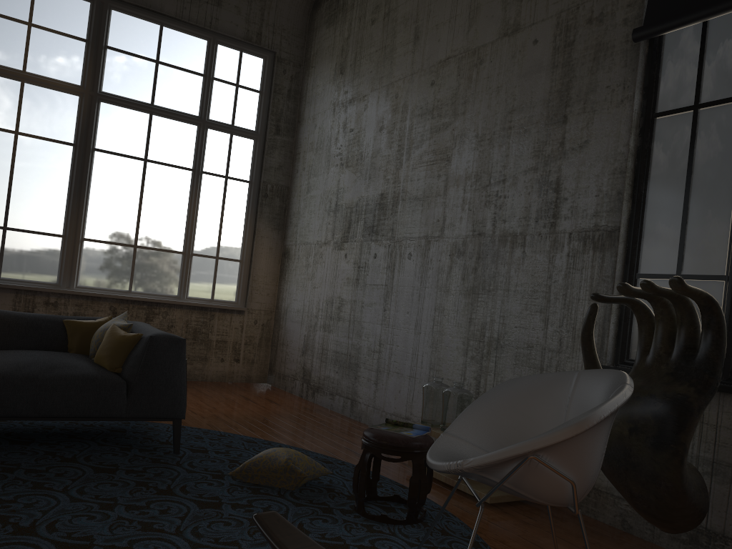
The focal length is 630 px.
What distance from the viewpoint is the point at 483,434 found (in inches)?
116

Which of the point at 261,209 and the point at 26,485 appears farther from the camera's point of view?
the point at 261,209

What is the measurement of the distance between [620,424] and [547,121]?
2459 mm

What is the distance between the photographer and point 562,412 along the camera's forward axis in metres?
2.90

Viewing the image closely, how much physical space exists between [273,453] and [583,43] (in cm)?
354

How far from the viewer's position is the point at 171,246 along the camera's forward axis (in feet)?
25.5

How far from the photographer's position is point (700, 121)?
12.5 ft

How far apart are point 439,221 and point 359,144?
1.84m

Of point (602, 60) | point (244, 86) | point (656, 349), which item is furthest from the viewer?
point (244, 86)

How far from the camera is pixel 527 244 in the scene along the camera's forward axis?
15.6ft

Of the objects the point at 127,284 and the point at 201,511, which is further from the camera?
the point at 127,284

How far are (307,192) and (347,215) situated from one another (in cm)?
114

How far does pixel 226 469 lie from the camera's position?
419 cm

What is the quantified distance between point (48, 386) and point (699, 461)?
3.89 meters

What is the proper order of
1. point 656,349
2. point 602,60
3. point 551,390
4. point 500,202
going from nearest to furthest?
point 551,390
point 656,349
point 602,60
point 500,202

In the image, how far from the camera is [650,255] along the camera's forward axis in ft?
13.1

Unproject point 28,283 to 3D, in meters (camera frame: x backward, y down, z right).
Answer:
(-6.94, -0.13, -3.70)

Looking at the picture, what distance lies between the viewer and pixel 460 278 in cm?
536

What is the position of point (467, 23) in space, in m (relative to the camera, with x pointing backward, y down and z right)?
(-5.63, -2.41, 0.90)

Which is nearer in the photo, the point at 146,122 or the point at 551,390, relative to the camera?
the point at 551,390

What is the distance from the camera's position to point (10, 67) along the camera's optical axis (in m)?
6.77

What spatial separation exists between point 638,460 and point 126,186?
635 cm

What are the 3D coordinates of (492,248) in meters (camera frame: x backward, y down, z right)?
(-5.07, -0.37, 1.01)
